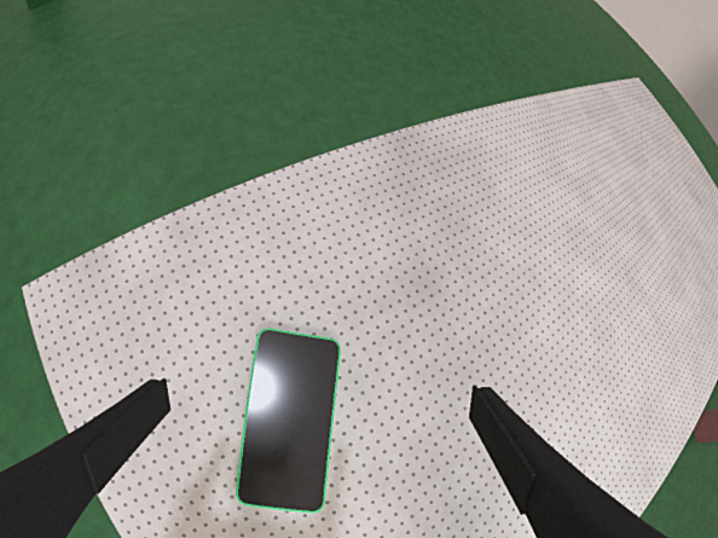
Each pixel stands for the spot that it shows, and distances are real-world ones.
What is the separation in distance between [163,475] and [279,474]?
0.312 ft

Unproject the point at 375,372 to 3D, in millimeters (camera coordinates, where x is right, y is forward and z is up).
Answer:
(14, 338, -90)

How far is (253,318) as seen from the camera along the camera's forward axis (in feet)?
1.081

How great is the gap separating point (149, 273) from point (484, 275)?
1.069 feet

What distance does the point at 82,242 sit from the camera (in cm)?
105.0

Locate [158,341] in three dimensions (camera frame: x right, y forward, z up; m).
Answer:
(-0.167, 0.301, -0.060)

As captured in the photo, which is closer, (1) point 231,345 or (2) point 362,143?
(1) point 231,345

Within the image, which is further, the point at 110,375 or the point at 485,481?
the point at 485,481

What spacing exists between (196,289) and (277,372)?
101 millimetres

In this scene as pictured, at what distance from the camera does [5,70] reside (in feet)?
3.895

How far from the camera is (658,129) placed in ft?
2.219

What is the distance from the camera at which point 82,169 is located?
113.3 centimetres

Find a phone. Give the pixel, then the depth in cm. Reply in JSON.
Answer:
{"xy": [289, 422], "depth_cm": 29.7}

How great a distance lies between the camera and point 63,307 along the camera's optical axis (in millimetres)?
287

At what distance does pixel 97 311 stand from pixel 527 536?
0.454 meters

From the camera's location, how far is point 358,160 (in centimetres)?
41.8

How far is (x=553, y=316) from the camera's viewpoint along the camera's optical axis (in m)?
0.408
